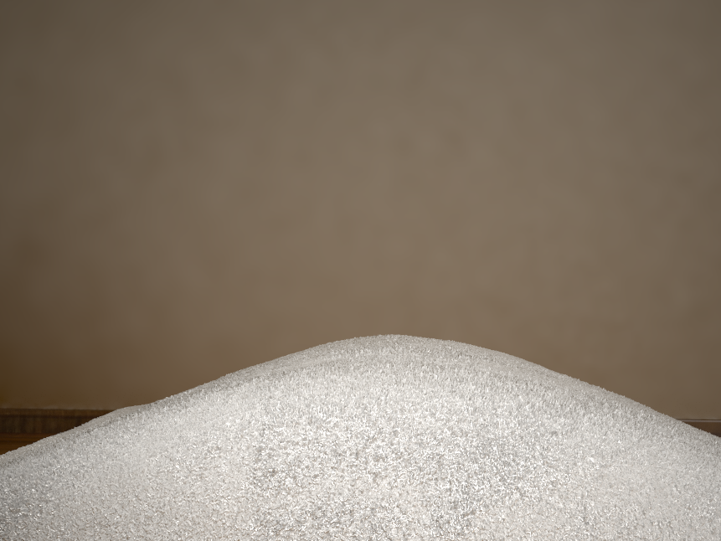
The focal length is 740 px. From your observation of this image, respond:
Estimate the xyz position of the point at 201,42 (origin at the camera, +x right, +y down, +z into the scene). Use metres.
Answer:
(-0.71, -1.01, 3.20)

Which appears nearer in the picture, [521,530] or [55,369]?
[521,530]

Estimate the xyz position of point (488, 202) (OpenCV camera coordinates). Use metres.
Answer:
(0.53, -0.29, 3.09)

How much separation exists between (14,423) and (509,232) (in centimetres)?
223

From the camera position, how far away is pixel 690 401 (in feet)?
9.87

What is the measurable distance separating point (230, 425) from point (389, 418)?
83 mm

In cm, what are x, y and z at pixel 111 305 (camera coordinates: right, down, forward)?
(-107, 15, 317)

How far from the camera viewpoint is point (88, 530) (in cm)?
38

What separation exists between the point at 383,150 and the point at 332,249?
47 cm

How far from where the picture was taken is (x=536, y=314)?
3.06 meters

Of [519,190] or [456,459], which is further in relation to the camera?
[519,190]

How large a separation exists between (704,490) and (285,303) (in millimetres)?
2798

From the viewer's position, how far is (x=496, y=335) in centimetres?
307

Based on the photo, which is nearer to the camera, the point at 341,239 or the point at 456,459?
the point at 456,459

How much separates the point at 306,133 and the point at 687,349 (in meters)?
1.79

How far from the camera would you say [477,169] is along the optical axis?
310 centimetres

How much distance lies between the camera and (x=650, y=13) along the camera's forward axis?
3078 millimetres

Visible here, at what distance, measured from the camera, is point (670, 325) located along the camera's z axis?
302 centimetres

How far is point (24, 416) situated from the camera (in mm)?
3170

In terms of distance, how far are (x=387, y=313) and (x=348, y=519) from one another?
274cm

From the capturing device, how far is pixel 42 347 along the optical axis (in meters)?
3.18
